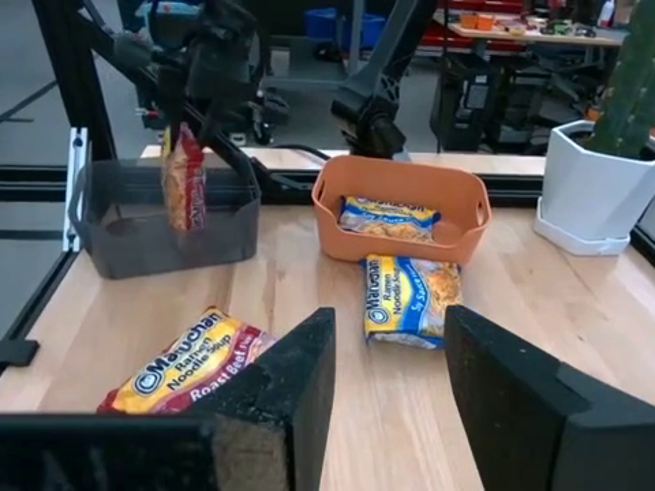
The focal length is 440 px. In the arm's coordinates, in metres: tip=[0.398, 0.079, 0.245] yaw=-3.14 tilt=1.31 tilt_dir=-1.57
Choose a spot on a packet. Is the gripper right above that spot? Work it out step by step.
Packet: pixel (184, 177)
Going straight down, the gripper lands: below the image
Gap right in the image ≈ -0.177 m
Gap up in the image ≈ 0.337 m
Image right, in the arm's axes = (cos(yaw), sin(yaw)) = (cos(-3.14), sin(-3.14)) = (-1.000, -0.002)
Image up, in the arm's axes = (-sin(yaw), cos(yaw)) = (0.002, -1.000)
Move = gap right × image right + gap up × image up = -0.177 × (-1.000, -0.002) + 0.337 × (0.002, -1.000) = (0.178, -0.337) m
New position = tip + move = (0.398, 0.079) + (0.178, -0.337) = (0.576, -0.258) m
Length of the move = √(0.178² + (-0.337)²) = 0.381 m
Lined up (within 0.02 m)? 0.381 ≥ 0.02, so no
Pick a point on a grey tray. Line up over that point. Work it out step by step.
Grey tray: pixel (167, 224)
Going straight down, the gripper lands: below the image
Gap right in the image ≈ -0.197 m
Gap up in the image ≈ 0.311 m
Image right, in the arm's axes = (cos(yaw), sin(yaw)) = (cos(-3.14), sin(-3.14)) = (-1.000, -0.002)
Image up, in the arm's axes = (-sin(yaw), cos(yaw)) = (0.002, -1.000)
Move = gap right × image right + gap up × image up = -0.197 × (-1.000, -0.002) + 0.311 × (0.002, -1.000) = (0.198, -0.311) m
New position = tip + move = (0.398, 0.079) + (0.198, -0.311) = (0.596, -0.232) m
Length of the move = √(0.198² + (-0.311)²) = 0.369 m
Lined up to begin with (within 0.02 m)? 0.369 ≥ 0.02, so no
